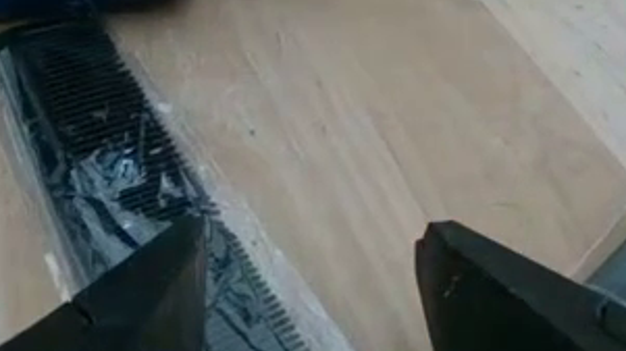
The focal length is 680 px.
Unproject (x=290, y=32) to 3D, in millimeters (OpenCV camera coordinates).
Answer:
(-6, -38, 179)

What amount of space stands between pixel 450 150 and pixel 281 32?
0.056 meters

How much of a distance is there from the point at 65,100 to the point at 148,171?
0.030 metres

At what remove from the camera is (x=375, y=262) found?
0.131 meters

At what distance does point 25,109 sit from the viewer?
149mm

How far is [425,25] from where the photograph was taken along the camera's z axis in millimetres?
185

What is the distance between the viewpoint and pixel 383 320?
12.3cm

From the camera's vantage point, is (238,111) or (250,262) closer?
(250,262)

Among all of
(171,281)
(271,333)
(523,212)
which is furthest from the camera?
(523,212)

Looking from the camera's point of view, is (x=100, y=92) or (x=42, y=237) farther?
(x=100, y=92)

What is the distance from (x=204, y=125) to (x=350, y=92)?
36 mm

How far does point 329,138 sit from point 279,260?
35mm

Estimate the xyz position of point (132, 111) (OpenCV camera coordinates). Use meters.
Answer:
(-0.042, -0.015, 0.152)

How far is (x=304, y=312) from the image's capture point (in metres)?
0.122

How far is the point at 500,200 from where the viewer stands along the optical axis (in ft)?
0.473

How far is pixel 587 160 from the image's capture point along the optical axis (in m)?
0.155

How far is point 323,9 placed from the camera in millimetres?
187

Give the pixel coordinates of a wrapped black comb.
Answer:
(148, 219)
